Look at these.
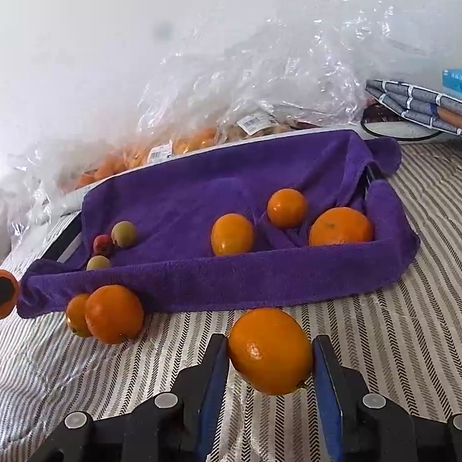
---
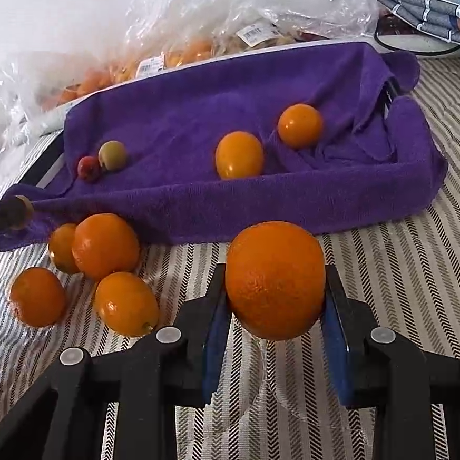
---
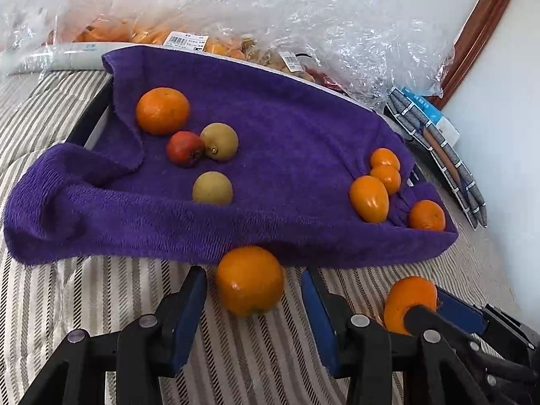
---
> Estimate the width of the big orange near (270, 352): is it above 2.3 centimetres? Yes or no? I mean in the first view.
Yes.
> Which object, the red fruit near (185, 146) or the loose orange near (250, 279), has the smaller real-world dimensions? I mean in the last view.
The red fruit.
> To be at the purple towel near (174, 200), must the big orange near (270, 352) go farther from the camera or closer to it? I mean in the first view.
Farther.
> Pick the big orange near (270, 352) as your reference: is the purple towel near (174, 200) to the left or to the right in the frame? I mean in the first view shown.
Left.
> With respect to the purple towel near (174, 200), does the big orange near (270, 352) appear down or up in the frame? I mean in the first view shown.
Down.
